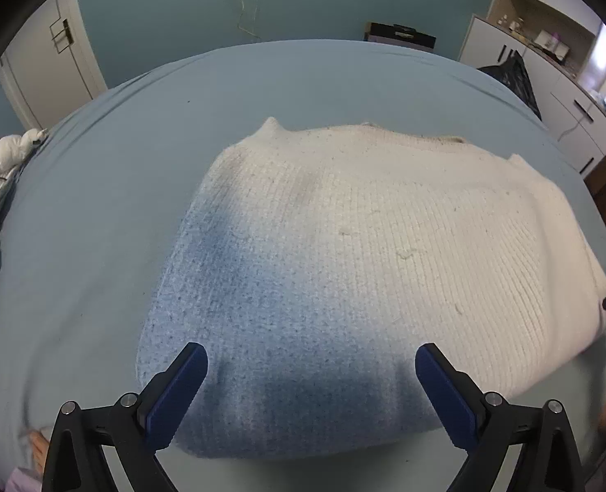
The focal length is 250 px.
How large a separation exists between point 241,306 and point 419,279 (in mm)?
111

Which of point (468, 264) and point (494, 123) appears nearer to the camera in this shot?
point (468, 264)

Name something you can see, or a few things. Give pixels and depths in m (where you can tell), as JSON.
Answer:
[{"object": "blue-sheeted bed", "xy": [103, 159]}, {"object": "white door", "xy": [49, 55]}, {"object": "folded cream ribbed knit sweater", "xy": [370, 265], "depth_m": 0.156}, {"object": "teal wall", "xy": [185, 23]}, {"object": "light blue bed", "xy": [103, 183], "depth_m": 0.284}]

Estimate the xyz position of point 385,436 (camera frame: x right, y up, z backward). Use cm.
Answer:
(4.4, -10.0, -10.1)

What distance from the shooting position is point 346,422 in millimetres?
105

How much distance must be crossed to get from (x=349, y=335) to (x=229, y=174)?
0.157 metres

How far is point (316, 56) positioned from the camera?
0.469m

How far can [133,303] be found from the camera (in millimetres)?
208

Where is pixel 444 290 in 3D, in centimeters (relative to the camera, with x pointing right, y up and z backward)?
(9.0, -2.7, -14.3)

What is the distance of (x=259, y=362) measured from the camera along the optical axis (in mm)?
123

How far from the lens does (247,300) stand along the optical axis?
14.4 cm

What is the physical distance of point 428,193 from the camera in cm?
19.4

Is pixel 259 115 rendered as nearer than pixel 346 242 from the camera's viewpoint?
No

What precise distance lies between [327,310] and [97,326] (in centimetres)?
24.9

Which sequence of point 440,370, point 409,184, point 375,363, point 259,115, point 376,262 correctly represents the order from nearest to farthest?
point 440,370 < point 375,363 < point 376,262 < point 409,184 < point 259,115

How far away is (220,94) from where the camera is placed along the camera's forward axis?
1.230ft

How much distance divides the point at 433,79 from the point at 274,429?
2.277 feet

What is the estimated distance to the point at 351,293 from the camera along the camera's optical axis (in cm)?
14.6
